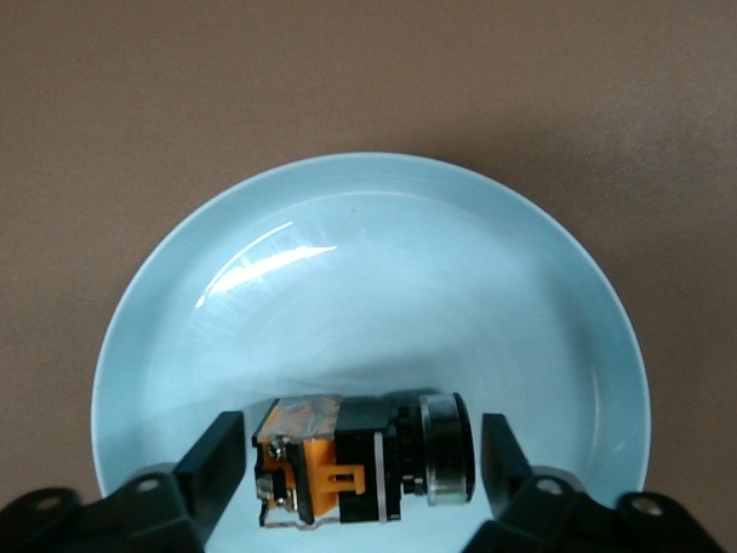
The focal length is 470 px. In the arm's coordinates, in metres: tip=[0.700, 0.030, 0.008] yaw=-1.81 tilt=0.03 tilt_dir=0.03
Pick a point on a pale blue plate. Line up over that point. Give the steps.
Pale blue plate: at (363, 274)
Where the gripper would land: (362, 444)
Error right in the image ≈ 0.002 m
Error up in the image ≈ 0.060 m
Image right, in the arm's axes = (cos(yaw), sin(yaw)) = (cos(-1.81), sin(-1.81)) = (-0.237, -0.972)
Image up, in the arm's axes = (-sin(yaw), cos(yaw)) = (0.972, -0.237)
Move = error right · image right + error up · image up = 0.002 · (-0.237, -0.972) + 0.060 · (0.972, -0.237) = (0.058, -0.016) m
Target = tip + move = (0.700, 0.030) + (0.058, -0.016) = (0.758, 0.014) m
Distance to move = √(0.058² + (-0.016)²) = 0.060 m
Lined up already (within 0.02 m)? 0.060 ≥ 0.02, so no
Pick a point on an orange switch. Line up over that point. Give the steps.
Orange switch: at (358, 460)
Where the gripper would land: (362, 444)
Error right in the image ≈ 0.001 m
Error up in the image ≈ 0.007 m, ignoring height (the point only appears below the landing spot because of the viewpoint)
Image right, in the arm's axes = (cos(yaw), sin(yaw)) = (cos(-1.81), sin(-1.81)) = (-0.237, -0.972)
Image up, in the arm's axes = (-sin(yaw), cos(yaw)) = (0.972, -0.237)
Move = error right · image right + error up · image up = 0.001 · (-0.237, -0.972) + 0.007 · (0.972, -0.237) = (0.007, -0.003) m
Target = tip + move = (0.700, 0.030) + (0.007, -0.003) = (0.707, 0.027) m
Distance to move = √(0.007² + (-0.003)²) = 0.008 m
Lined up already (within 0.02 m)? 0.008 < 0.02, so yes
